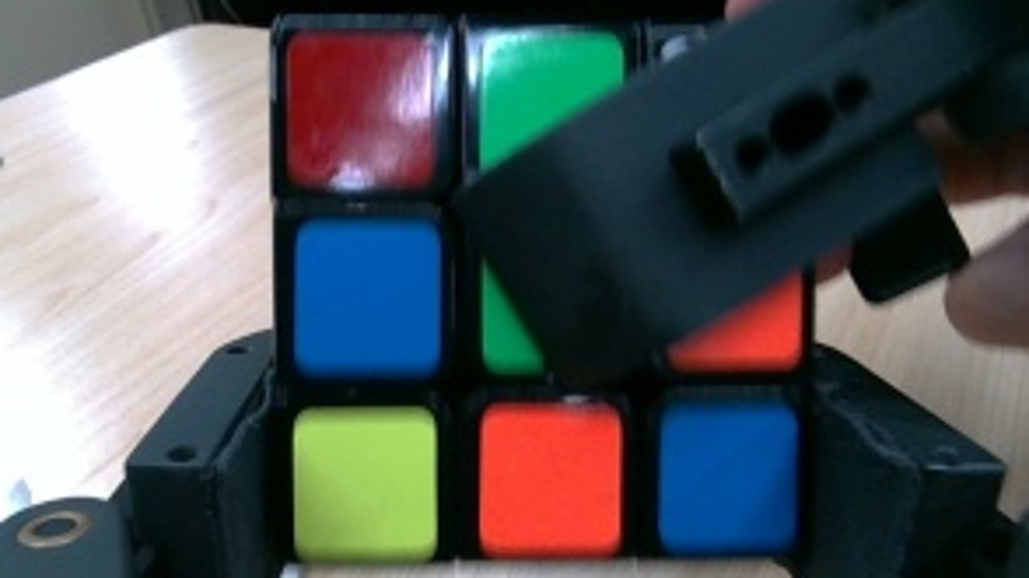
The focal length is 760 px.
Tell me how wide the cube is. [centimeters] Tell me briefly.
Around 1.5 cm, I'd say.
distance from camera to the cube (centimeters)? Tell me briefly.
I'd say 7.7 cm.
